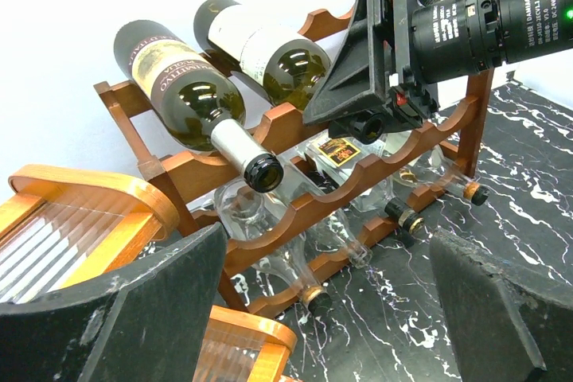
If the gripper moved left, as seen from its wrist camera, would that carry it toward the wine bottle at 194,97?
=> yes
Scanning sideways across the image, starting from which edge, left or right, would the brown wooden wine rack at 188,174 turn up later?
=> right
